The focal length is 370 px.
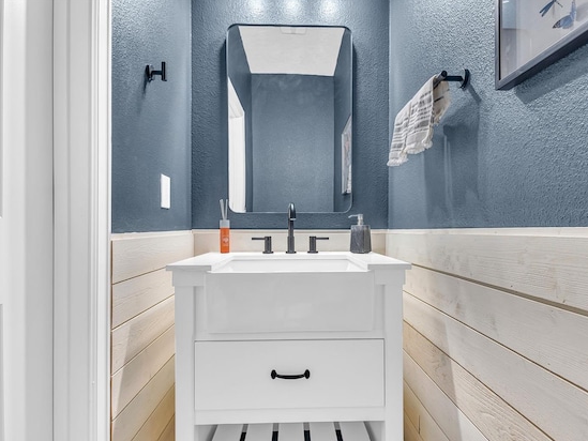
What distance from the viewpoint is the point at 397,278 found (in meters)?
1.06

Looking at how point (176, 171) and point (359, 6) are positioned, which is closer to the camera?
point (176, 171)

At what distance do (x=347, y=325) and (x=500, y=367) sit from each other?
0.40 m

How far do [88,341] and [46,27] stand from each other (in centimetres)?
70

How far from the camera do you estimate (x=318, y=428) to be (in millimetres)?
1251

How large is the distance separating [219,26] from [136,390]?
157cm

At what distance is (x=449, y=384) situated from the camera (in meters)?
1.05

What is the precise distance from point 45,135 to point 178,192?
735 mm

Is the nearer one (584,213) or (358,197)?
(584,213)

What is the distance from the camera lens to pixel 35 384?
81 cm

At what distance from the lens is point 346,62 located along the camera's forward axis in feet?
5.93

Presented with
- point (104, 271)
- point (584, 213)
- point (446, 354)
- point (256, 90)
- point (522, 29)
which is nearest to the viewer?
point (584, 213)

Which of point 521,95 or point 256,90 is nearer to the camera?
point 521,95

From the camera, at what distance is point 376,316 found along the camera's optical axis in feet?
3.51

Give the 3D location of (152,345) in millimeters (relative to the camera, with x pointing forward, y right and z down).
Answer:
(1263, -467, 414)

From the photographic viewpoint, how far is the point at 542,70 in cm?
69

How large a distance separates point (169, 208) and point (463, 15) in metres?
1.15

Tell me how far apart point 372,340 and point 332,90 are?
1.22 m

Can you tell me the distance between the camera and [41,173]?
2.72ft

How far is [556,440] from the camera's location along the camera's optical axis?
61 centimetres

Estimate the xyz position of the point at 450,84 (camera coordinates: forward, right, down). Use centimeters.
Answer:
(110, 47, -41)

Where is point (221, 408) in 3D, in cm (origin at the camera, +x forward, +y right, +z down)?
(104, -20, 52)

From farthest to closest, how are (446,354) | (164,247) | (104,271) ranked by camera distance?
(164,247) > (446,354) > (104,271)
